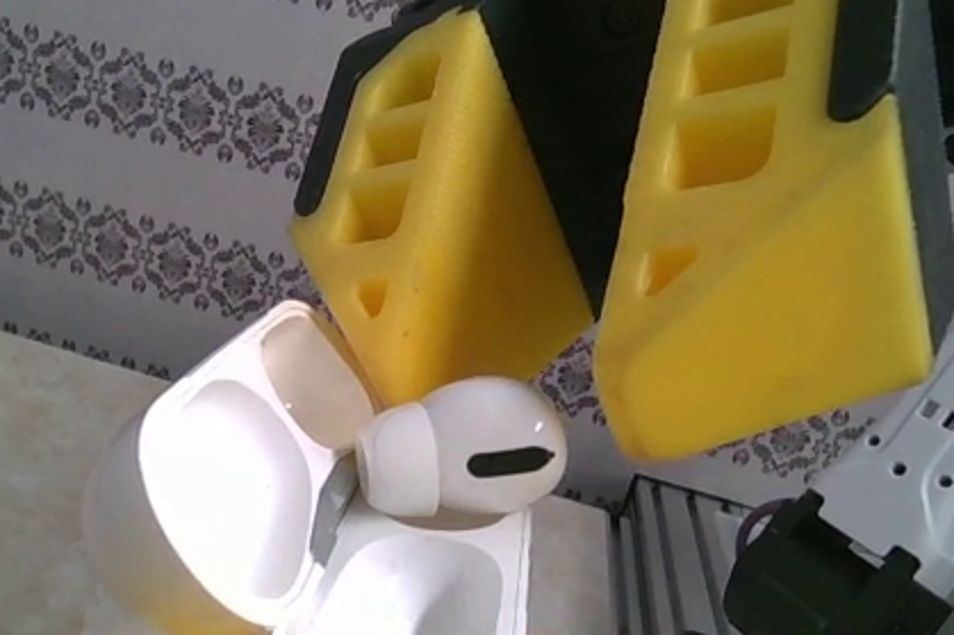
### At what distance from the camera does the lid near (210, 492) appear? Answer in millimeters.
76 mm

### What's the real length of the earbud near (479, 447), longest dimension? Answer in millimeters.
22 mm

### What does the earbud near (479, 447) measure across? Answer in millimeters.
14 mm

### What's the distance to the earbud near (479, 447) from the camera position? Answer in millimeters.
95 mm

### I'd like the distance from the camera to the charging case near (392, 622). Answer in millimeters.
83 mm

